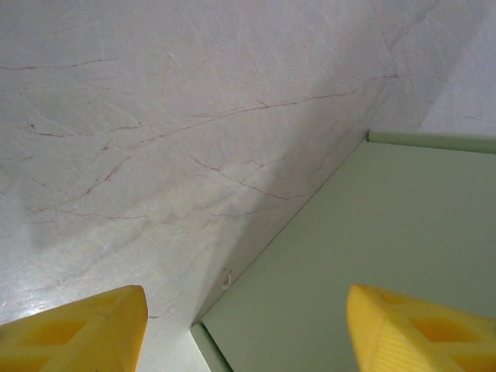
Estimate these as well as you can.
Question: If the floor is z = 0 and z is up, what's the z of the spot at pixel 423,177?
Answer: 2in

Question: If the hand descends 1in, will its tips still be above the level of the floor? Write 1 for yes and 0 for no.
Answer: 1

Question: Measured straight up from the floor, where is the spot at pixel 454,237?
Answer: 3in

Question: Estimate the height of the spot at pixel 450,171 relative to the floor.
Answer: 2in

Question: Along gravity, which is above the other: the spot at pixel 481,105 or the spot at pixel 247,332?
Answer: the spot at pixel 247,332

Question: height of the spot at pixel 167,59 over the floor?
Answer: 0in

